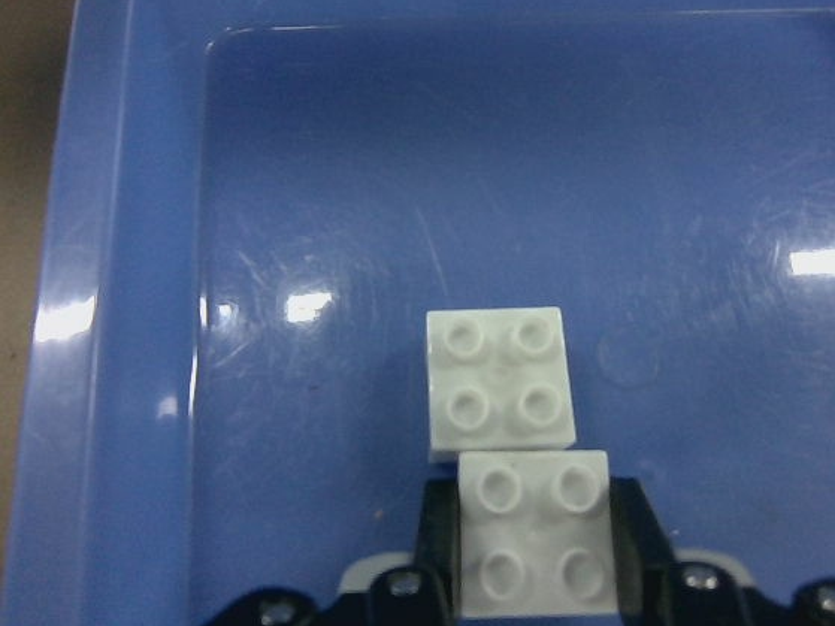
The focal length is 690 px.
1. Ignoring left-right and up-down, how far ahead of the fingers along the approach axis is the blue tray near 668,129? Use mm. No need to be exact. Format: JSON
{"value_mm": 65}
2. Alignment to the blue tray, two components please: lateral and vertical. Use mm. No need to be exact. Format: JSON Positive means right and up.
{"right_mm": 46, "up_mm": 95}
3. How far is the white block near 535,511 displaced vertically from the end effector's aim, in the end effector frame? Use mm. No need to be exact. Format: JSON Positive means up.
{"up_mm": 9}
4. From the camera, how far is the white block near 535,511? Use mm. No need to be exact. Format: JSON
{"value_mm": 145}
